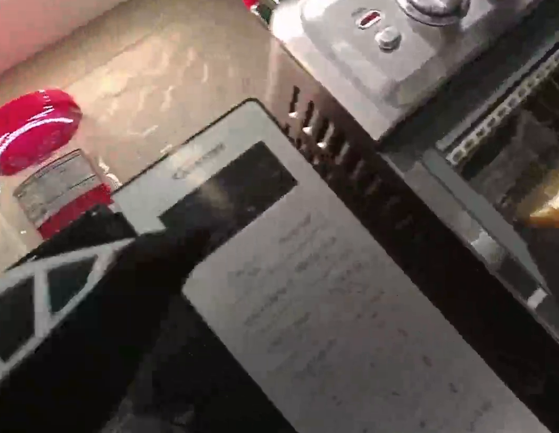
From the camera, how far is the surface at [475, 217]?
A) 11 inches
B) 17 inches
A
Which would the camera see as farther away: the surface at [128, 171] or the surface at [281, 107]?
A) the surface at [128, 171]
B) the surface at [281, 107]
A
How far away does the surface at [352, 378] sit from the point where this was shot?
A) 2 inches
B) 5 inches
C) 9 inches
C
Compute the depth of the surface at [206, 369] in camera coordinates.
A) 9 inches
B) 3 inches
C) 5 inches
A
